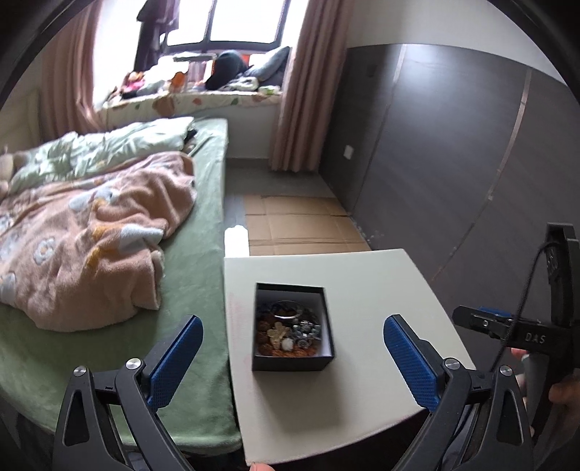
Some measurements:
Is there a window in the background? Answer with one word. Yes
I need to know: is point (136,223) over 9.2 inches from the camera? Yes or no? yes
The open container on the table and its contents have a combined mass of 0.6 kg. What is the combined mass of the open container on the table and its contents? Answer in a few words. 0.6 kg
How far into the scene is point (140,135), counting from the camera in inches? 25.4 inches
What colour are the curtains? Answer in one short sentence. The curtains are a dusty pink-brown.
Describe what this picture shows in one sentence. A gripper with two blue-padded fingers is above a pale table holding an open black box of small items, with a bed to the left and a window in the background.
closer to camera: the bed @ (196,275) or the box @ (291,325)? the box
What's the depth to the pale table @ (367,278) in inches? 17.3 inches
